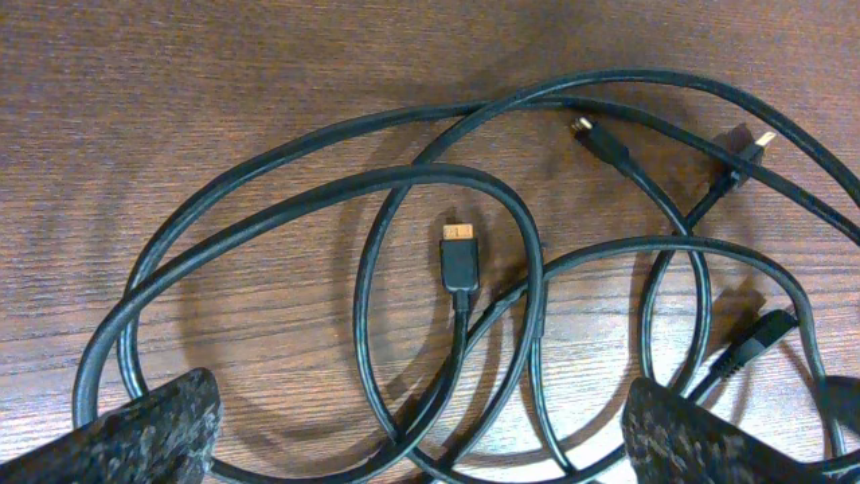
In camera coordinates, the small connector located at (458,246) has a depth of 17.5cm.
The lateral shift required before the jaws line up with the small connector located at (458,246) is 1.2cm right.
